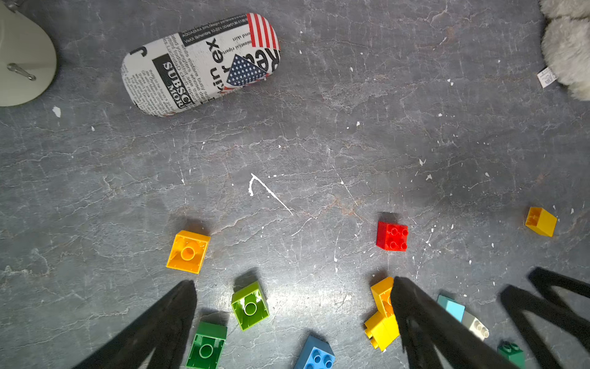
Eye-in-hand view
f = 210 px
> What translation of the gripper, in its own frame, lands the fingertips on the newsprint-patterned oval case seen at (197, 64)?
3.7 in to the left / 3.5 in up / 6.5 in forward.
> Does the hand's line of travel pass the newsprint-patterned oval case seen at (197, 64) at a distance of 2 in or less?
No.
